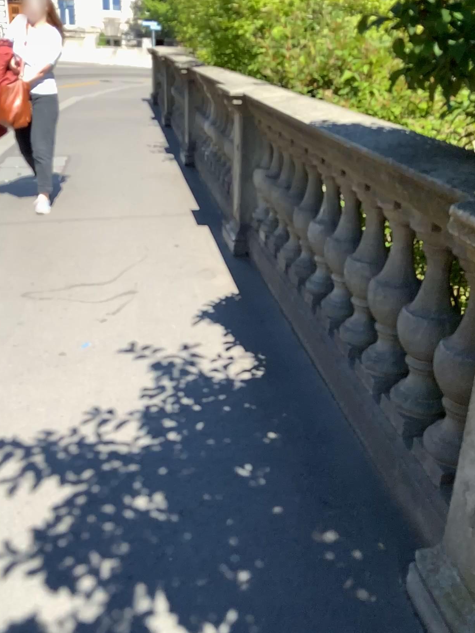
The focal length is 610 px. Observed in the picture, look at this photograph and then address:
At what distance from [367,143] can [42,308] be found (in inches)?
81.0

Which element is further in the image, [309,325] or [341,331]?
[309,325]

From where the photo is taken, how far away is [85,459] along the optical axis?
7.05 ft

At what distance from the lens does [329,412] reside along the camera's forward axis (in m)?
2.43

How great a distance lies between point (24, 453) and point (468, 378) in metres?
1.52

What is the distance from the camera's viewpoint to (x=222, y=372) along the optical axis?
2707 millimetres

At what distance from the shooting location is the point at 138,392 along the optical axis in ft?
8.35

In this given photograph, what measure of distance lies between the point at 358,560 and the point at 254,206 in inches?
103

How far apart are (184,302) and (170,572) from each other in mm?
1872

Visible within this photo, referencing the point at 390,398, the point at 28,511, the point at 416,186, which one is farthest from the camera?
the point at 390,398

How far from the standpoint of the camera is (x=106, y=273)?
3.76m

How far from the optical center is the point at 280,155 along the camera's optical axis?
10.9ft

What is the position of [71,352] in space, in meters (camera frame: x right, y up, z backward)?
(-0.78, -0.17, -2.86)

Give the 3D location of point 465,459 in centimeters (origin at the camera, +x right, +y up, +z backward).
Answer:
(52, -33, -138)

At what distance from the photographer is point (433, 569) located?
152 cm

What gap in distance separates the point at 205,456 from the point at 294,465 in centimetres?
32

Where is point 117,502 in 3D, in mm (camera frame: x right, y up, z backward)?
(-382, -596, -1953)

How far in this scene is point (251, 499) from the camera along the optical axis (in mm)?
1972

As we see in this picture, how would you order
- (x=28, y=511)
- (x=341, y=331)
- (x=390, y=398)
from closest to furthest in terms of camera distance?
1. (x=28, y=511)
2. (x=390, y=398)
3. (x=341, y=331)

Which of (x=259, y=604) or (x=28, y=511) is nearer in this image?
(x=259, y=604)

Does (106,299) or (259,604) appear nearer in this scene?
(259,604)

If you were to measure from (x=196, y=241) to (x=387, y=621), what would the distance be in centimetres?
316

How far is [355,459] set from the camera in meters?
2.16
